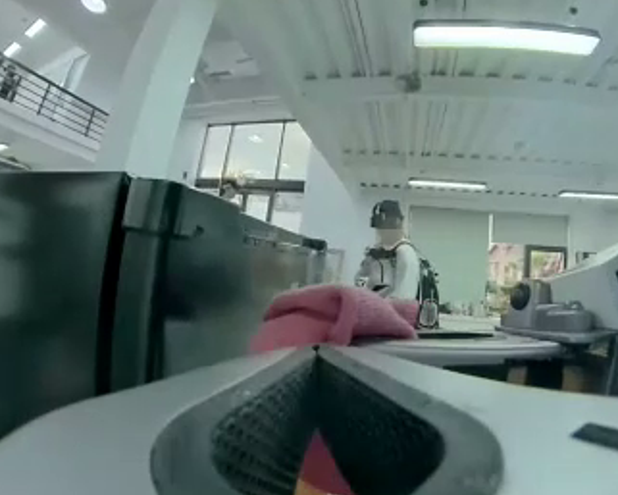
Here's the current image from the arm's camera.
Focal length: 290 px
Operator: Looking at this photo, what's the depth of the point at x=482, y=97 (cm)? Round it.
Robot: roughly 209 cm
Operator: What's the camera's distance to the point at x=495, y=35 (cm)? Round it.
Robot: roughly 125 cm
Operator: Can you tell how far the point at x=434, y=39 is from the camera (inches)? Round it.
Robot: roughly 56 in
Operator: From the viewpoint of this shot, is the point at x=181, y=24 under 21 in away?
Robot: no
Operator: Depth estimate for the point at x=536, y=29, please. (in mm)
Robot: roughly 1116 mm
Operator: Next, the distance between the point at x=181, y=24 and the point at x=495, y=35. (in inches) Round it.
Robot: roughly 68 in
